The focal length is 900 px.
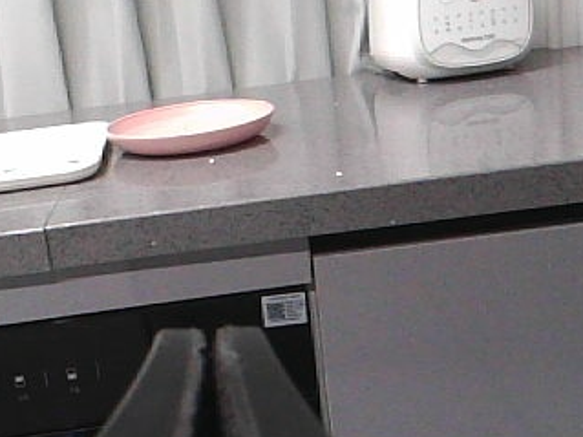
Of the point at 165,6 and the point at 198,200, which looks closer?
the point at 198,200

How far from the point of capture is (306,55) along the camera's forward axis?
1.404 metres

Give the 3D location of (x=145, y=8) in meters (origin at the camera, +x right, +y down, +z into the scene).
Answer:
(-0.224, -0.324, 1.370)

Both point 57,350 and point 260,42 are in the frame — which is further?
point 260,42

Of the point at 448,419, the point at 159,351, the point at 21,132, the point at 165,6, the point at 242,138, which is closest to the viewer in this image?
the point at 159,351

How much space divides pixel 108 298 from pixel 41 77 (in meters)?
0.660

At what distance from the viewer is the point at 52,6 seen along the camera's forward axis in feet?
4.364

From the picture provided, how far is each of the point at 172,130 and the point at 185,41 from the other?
348 millimetres

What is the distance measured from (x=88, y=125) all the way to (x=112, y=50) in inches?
10.66

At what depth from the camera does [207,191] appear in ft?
2.736

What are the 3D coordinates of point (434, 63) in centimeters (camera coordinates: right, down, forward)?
(18.5, -20.3, 119.3)

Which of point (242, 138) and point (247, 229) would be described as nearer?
point (247, 229)

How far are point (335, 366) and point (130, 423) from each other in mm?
776

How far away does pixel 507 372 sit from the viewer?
2.778ft

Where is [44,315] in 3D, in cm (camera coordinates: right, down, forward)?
(-22.2, 8.8, 80.9)

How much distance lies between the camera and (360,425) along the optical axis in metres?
0.879

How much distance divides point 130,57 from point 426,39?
45.9 centimetres

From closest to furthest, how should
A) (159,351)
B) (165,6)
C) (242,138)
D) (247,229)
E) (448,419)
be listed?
(159,351) < (247,229) < (448,419) < (242,138) < (165,6)

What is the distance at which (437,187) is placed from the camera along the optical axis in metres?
0.780

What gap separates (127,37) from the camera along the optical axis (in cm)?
135.7

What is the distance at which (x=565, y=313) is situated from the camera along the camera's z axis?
84.1 cm

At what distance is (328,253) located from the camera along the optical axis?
0.824 meters

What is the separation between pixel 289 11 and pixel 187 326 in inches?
27.25
